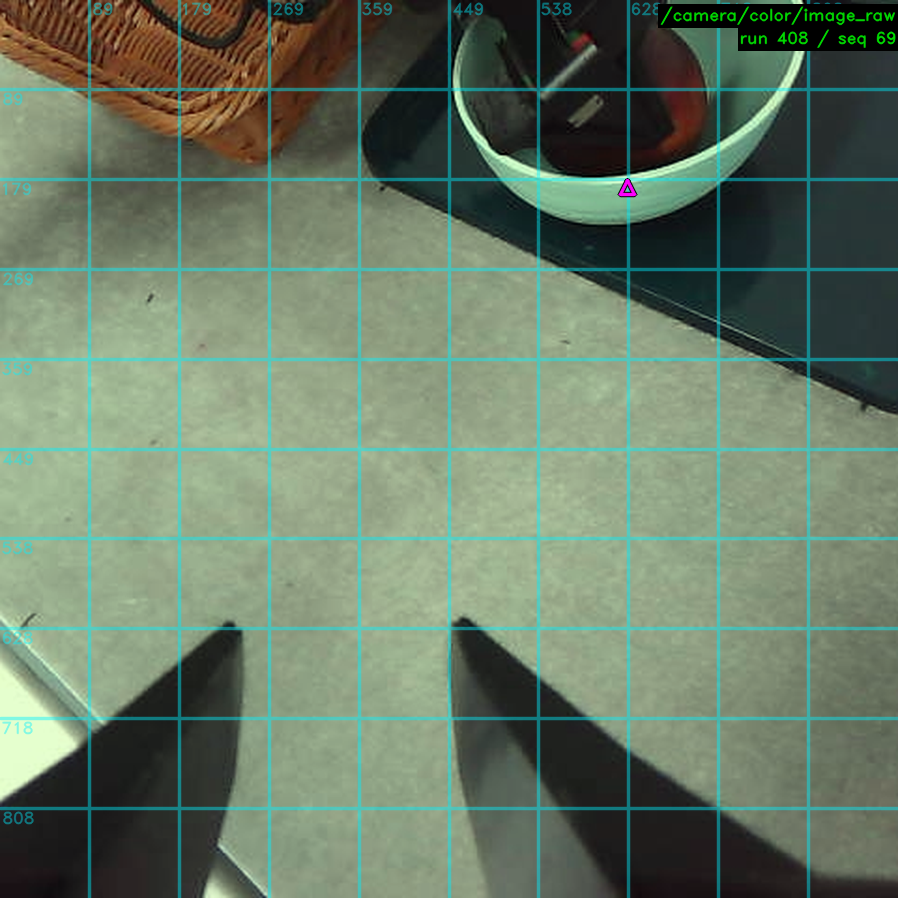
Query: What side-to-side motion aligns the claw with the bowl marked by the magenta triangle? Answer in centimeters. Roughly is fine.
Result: 10 centimetres to the right
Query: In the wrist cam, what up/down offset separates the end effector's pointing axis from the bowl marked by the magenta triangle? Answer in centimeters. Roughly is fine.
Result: 5 centimetres up
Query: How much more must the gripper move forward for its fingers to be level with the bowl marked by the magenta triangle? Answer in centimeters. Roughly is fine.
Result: approximately 19 centimetres
